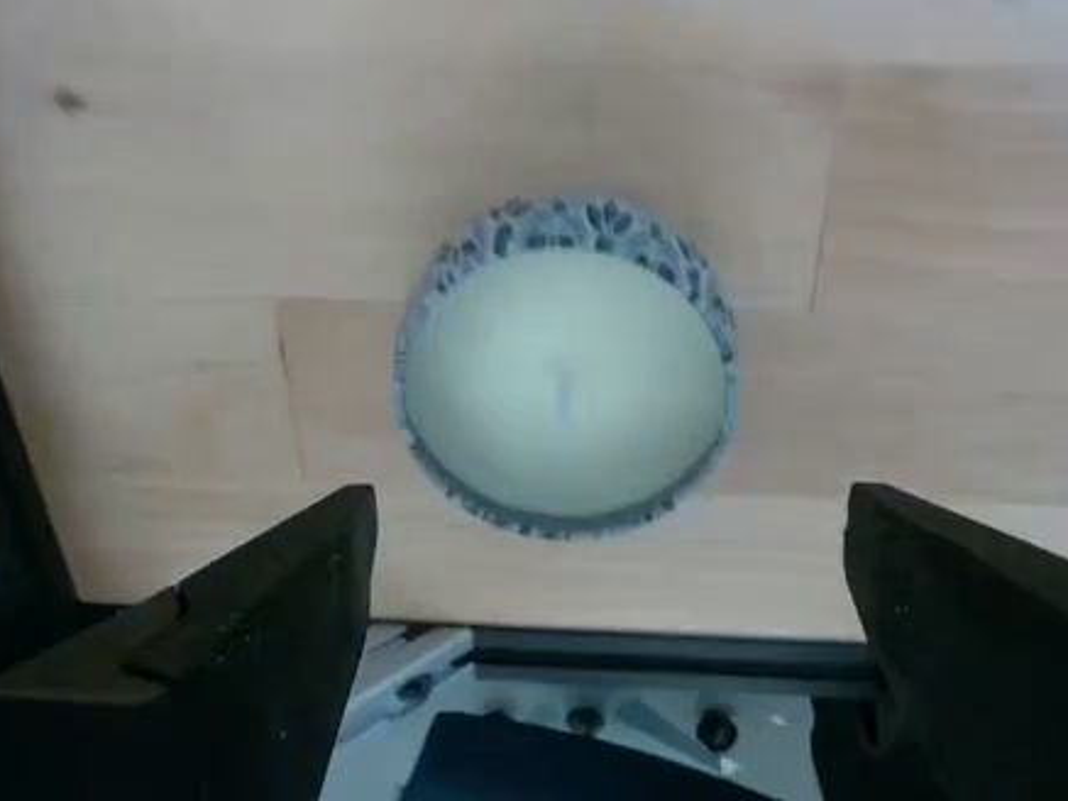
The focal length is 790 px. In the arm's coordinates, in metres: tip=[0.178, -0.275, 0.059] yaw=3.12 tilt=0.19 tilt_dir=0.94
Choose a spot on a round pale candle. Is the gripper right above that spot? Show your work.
Round pale candle: pixel (563, 391)
Going straight down, the gripper lands at: (608, 392)
Error right in the picture ≈ -0.008 m
Error up in the picture ≈ 0.000 m
Picture right, in the arm's axes = (cos(yaw), sin(yaw)) = (cos(3.12), sin(3.12)) = (-1.000, 0.022)
Picture up, in the arm's axes = (-sin(yaw), cos(yaw)) = (-0.022, -1.000)
Move = error right × picture right + error up × picture up = -0.008 × (-1.000, 0.022) + 0.000 × (-0.022, -1.000) = (0.008, 0.000) m
New position = tip + move = (0.178, -0.275) + (0.008, 0.000) = (0.186, -0.275) m
Distance to move = √(0.008² + 0.000²) = 0.008 m
Lined up (within 0.02 m)? 0.008 < 0.02, so yes
